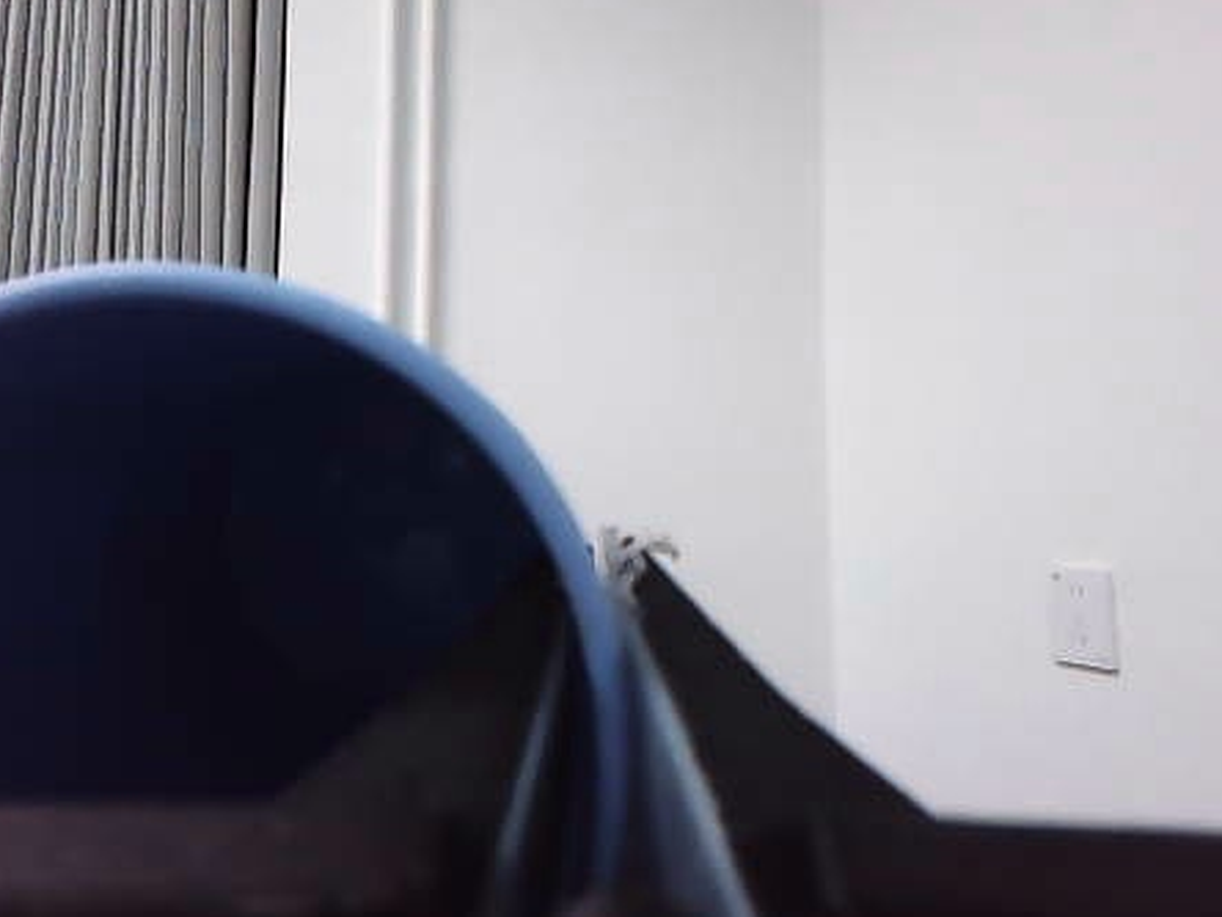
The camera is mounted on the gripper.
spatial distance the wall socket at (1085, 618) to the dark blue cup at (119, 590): 1.223 m.
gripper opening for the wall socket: 0.074 m.
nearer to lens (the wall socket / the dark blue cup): The dark blue cup.
